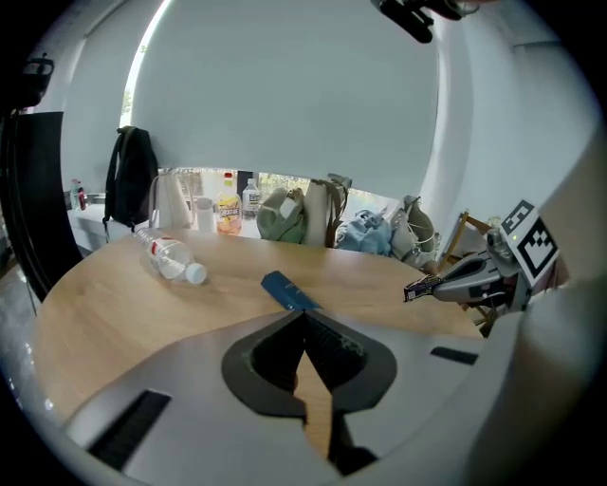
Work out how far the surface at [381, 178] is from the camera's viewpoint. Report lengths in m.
The camera is 0.584 m from the surface at [381, 178].
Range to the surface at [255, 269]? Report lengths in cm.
It's about 28.3 cm away.
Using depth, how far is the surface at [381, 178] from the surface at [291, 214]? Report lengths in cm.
47.8 cm
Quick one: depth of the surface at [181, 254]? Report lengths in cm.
Somewhere near 20.5 cm.
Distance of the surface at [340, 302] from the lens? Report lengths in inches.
About 9.4 in.
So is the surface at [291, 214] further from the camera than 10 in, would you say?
Yes
